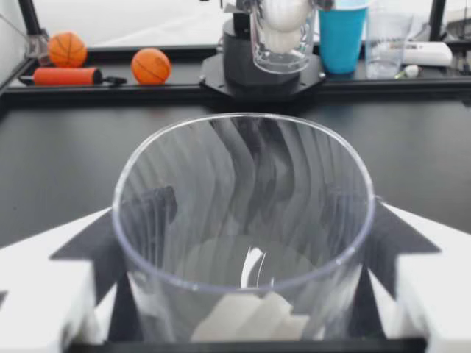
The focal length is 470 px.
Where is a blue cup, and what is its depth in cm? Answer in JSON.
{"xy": [341, 25], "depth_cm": 73.7}
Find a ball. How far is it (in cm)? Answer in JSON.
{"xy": [66, 47], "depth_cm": 80.6}
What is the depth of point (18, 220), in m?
0.506
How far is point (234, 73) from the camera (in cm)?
70.7
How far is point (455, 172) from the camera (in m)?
0.555
